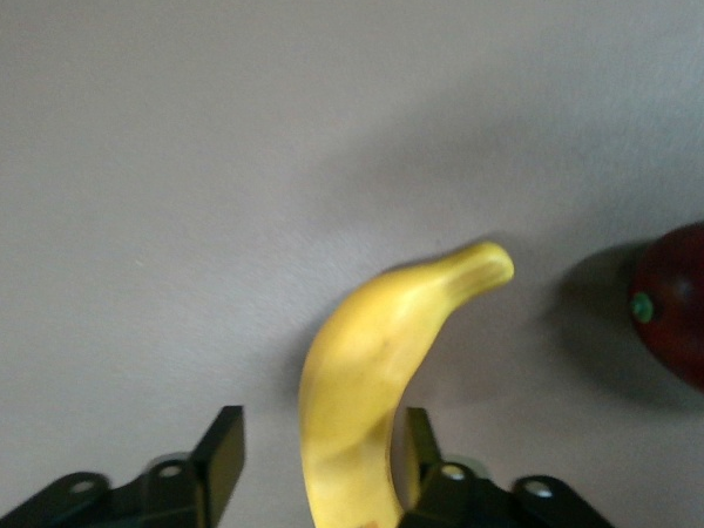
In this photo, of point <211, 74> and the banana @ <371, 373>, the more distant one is point <211, 74>.
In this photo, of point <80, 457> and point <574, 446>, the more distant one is point <80, 457>.
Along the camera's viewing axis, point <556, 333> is 177 millimetres out.
